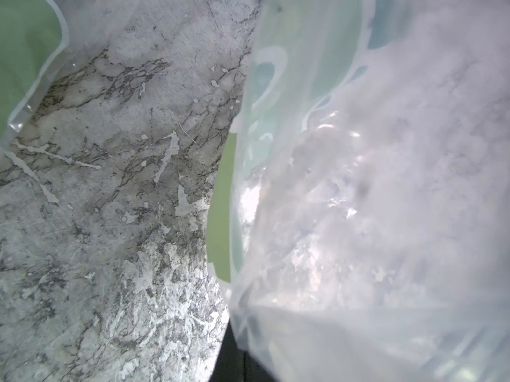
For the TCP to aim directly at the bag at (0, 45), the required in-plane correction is 5.8 in to the left and 4.1 in up.
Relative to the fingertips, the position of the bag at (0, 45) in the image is higher.
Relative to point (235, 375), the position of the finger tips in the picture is higher.
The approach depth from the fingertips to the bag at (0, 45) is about 3.7 in.
